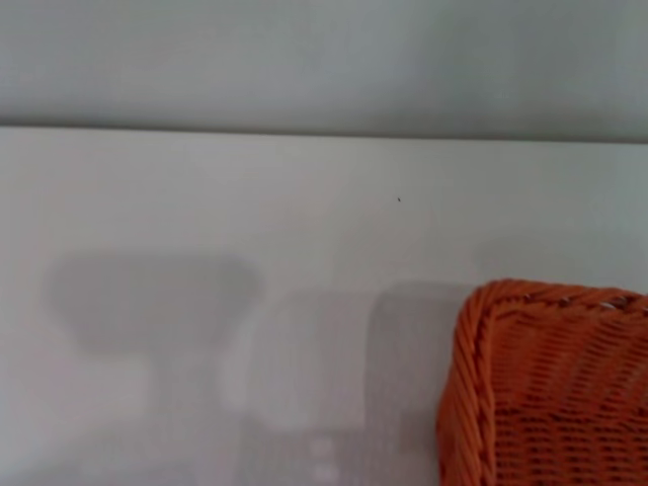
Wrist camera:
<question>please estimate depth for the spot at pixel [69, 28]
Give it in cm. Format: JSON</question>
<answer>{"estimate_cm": 30.0}</answer>
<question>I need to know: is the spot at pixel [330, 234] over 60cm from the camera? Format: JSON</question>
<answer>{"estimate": false}</answer>
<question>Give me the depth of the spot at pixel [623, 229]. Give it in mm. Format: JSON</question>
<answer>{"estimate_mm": 424}</answer>
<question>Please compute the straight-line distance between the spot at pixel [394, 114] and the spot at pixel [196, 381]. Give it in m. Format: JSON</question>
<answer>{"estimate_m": 0.215}</answer>
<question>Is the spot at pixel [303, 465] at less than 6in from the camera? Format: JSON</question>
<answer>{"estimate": false}</answer>
